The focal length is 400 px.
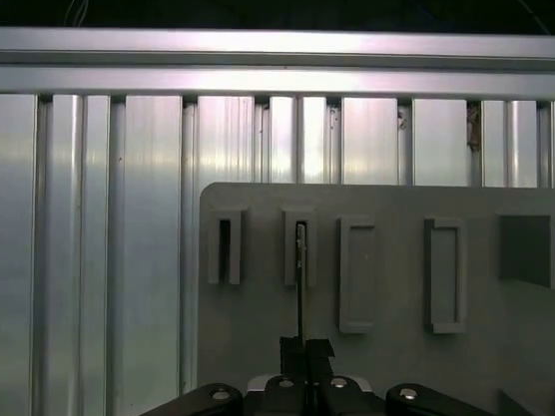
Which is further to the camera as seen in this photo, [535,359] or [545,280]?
[535,359]

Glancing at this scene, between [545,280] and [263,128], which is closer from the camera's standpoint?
[545,280]

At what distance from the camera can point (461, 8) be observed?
1.066 metres

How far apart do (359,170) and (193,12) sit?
1.010 meters

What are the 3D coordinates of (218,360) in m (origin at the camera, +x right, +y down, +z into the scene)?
(-0.031, 0.080, 0.208)

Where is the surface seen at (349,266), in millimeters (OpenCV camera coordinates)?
(37, 30, 201)

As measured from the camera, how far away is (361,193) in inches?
8.28

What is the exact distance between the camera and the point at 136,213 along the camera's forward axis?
0.217 meters

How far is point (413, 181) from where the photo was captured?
21.8 cm

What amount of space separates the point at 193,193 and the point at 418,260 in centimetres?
12.7

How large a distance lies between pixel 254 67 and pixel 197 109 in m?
0.040

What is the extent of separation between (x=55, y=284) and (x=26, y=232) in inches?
1.28

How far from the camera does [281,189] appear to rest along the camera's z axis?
21.0 centimetres

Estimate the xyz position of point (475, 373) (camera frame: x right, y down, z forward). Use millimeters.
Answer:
(106, 88, 210)

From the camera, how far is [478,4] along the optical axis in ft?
3.503

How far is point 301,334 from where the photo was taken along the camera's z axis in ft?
0.547

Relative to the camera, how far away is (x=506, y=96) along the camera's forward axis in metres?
0.221

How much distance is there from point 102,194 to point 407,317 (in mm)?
178

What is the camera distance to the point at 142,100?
218 mm

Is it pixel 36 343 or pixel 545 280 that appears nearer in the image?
pixel 545 280

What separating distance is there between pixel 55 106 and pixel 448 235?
22.2cm
